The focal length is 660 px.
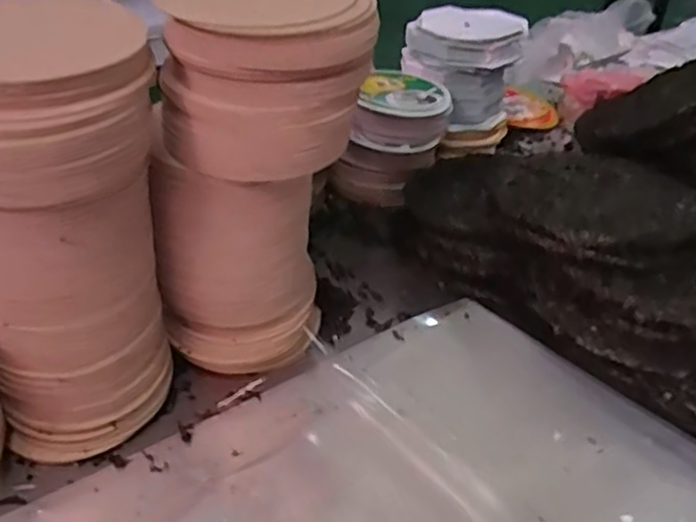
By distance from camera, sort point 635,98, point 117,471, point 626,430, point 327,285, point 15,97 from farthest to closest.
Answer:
1. point 635,98
2. point 327,285
3. point 626,430
4. point 117,471
5. point 15,97

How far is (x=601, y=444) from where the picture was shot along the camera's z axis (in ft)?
1.964

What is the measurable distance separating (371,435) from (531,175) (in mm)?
342

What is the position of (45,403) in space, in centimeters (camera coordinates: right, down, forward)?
(-25.4, 11.9, 53.3)

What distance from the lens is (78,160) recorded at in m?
0.398

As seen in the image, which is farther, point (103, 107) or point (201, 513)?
point (201, 513)

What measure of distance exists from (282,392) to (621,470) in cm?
29.2

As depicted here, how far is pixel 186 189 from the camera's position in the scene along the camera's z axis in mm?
511

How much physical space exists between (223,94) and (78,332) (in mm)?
214

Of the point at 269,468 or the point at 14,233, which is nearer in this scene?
the point at 14,233

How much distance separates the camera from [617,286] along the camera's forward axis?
2.028ft

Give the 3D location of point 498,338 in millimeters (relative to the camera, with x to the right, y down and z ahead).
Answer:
(147, 77, 680)

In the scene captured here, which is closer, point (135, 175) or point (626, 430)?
point (135, 175)

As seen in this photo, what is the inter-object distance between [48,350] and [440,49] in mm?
681

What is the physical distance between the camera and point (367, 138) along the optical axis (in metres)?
0.852

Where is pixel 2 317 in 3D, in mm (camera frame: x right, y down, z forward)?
(-262, 43, 475)

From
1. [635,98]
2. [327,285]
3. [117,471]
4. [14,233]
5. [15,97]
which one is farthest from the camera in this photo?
[635,98]

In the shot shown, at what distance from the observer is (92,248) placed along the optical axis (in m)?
0.454

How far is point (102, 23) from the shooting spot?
487 mm

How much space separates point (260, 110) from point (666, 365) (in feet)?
1.369

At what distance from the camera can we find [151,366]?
578mm

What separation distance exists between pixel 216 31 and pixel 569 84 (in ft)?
2.869

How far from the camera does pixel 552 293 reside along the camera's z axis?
662 mm
